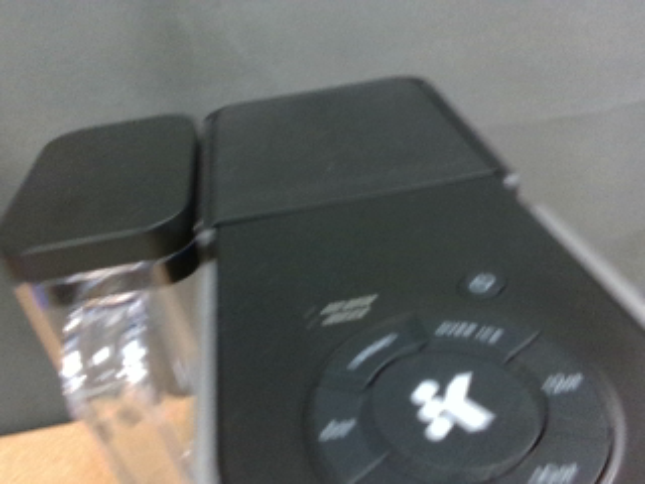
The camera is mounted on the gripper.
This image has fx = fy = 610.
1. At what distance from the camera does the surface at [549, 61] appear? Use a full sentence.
Measured from the camera, the surface at [549, 61] is 19.8 inches away.
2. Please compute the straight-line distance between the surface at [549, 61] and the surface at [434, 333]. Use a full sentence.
The direct distance between the surface at [549, 61] and the surface at [434, 333] works out to 16.1 inches.
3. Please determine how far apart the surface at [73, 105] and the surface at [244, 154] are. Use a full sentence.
The segment joining the surface at [73, 105] and the surface at [244, 154] has a length of 9.3 inches.
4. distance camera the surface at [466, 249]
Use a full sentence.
The camera sees the surface at [466, 249] at a depth of 7.6 inches.
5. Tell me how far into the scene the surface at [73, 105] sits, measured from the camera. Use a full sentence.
The surface at [73, 105] sits 17.7 inches from the camera.
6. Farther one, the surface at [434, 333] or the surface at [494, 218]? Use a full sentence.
Of the two, the surface at [434, 333] and the surface at [494, 218], the farther is the surface at [494, 218].
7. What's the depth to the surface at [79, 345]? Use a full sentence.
The camera is separated from the surface at [79, 345] by 9.0 inches.
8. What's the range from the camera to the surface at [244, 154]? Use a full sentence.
From the viewpoint of this photo, the surface at [244, 154] is 10.8 inches away.
